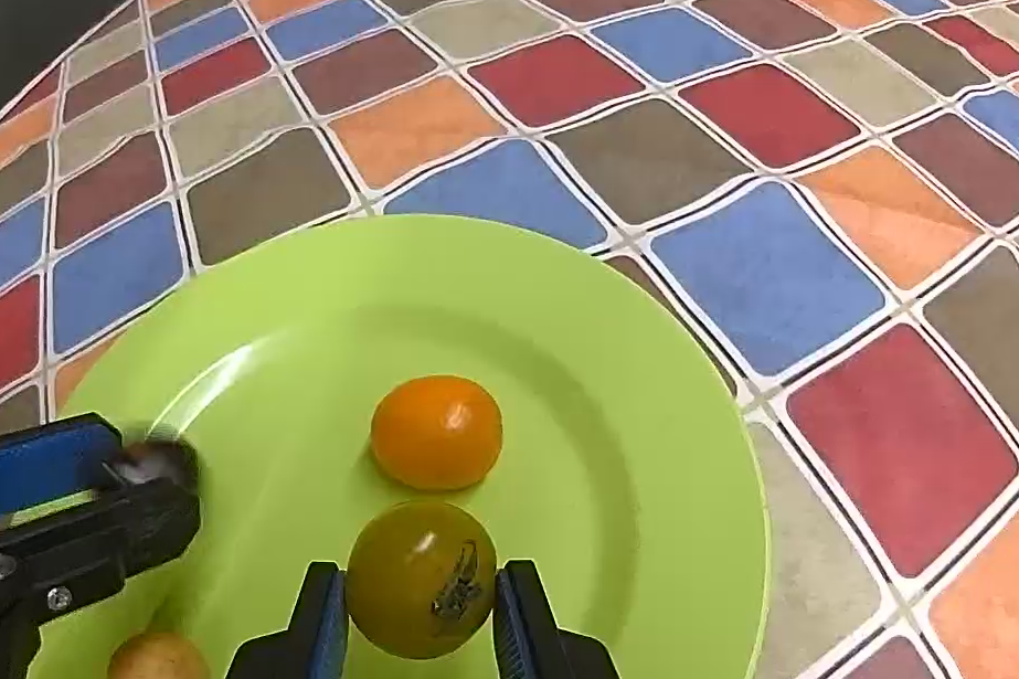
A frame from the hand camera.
If the items were numbered upward starting from the bottom of the picture, which of the yellow-orange tomato near <437, 426> or the yellow-green fruit near <418, 581> gets the larger number?
A) the yellow-orange tomato
B) the yellow-green fruit
Answer: A) the yellow-orange tomato
If the lens is focused on the yellow-orange tomato near <437, 426>, should I tell the photographer to turn the focus farther or nearer to sharpen the yellow-green fruit near <418, 581>?
A) nearer
B) farther
Answer: A) nearer
If rows were numbered upward starting from the bottom edge, which of the yellow-green fruit near <418, 581> or the yellow-orange tomato near <437, 426> would be in a lower-numbered row?
A) the yellow-green fruit
B) the yellow-orange tomato
Answer: A) the yellow-green fruit
